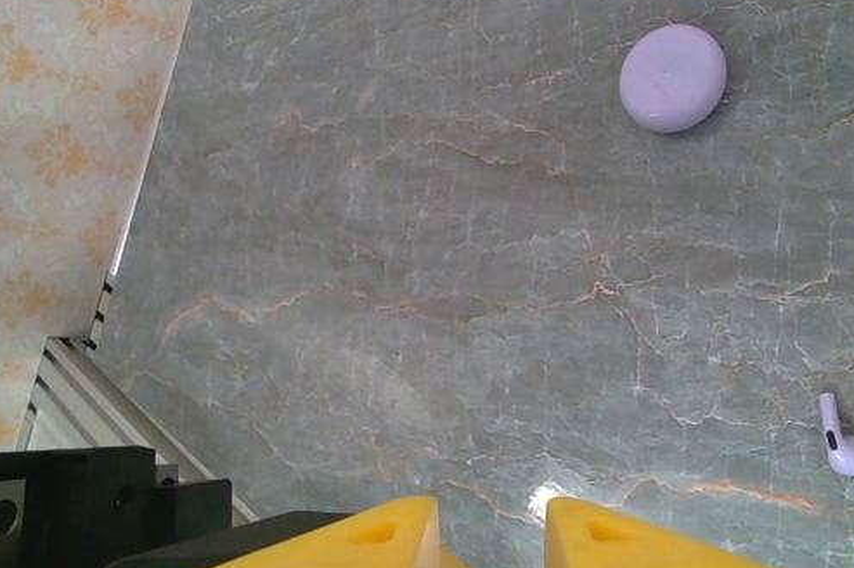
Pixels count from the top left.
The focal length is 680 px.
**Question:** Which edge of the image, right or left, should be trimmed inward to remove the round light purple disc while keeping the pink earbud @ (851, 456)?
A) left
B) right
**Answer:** A

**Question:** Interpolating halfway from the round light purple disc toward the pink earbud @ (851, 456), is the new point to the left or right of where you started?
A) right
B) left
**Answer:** A

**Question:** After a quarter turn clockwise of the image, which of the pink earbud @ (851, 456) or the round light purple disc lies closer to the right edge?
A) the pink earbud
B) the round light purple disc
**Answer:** B

